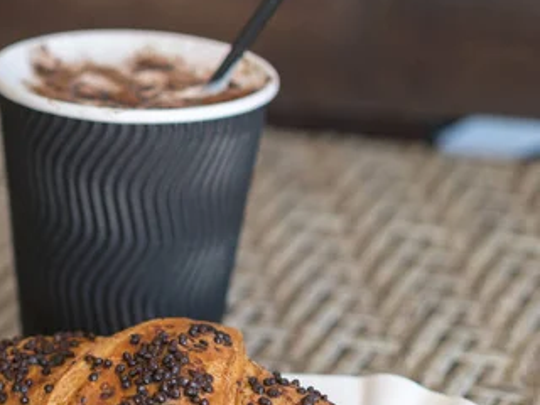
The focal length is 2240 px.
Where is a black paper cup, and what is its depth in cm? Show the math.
Pixel: (124, 189)
Opposite edges: (103, 331), (147, 31)
Size in pixels = √((147 − 103)² + (331 − 31)²) = 303 px
Actual size ≈ 9.2 cm
Distance = focal length × actual size / size in pixels = 2240 × 9.2 / 303 = 68.0 cm
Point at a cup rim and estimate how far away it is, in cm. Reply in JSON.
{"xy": [125, 115], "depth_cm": 65.2}
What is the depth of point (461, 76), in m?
0.940
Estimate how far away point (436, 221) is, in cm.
83.0
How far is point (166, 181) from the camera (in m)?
0.667
